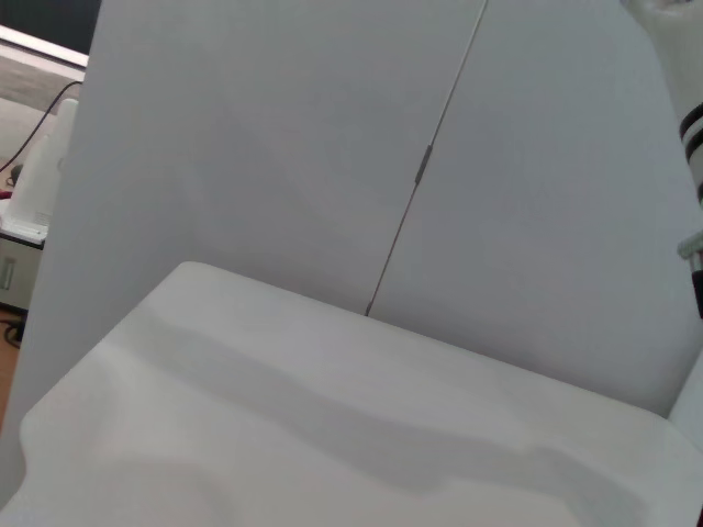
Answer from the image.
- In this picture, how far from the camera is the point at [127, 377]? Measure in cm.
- 44.9cm
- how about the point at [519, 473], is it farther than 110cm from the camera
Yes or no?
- no
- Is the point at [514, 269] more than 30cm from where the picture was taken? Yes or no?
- yes
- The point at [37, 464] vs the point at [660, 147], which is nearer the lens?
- the point at [37, 464]
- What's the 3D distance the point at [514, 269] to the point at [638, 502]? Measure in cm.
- 27.5cm
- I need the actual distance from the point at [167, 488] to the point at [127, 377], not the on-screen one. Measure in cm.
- 11.4cm
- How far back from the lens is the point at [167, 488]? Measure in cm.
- 35.8cm
